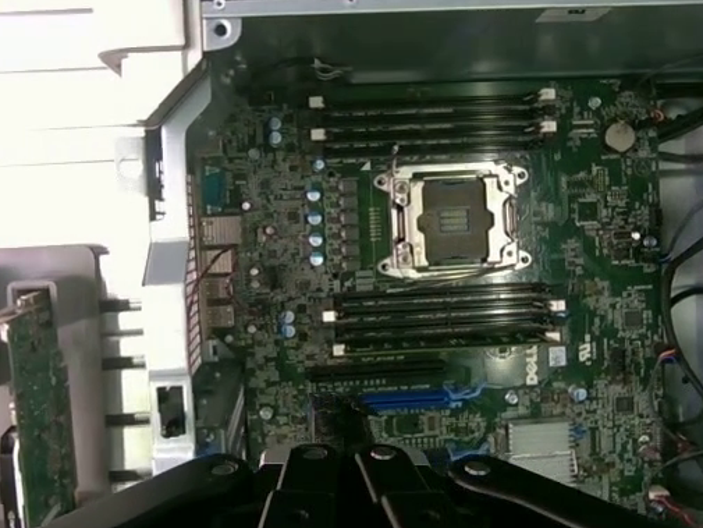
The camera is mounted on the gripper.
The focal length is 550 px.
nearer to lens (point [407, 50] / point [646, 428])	Point [407, 50]
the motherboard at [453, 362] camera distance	15 inches
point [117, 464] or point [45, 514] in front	Point [45, 514]
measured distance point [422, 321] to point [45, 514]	10 inches
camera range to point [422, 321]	14 inches
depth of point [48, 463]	12 inches
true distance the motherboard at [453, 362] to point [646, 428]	6 inches
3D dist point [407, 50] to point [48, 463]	12 inches
